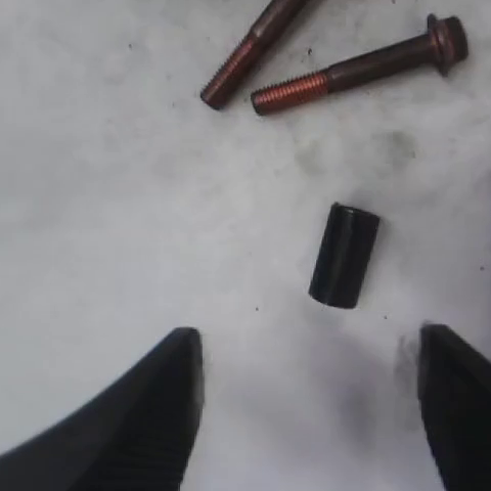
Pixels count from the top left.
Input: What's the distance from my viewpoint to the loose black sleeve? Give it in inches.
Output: 6.7
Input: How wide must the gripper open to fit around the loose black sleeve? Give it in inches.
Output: 0.7
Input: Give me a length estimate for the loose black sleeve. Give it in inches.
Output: 1.4
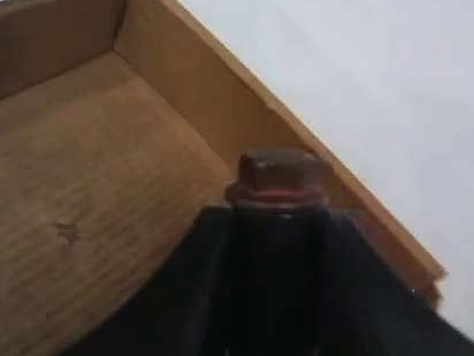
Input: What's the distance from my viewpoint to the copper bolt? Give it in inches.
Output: 4.2
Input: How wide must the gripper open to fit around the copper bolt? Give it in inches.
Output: 0.7
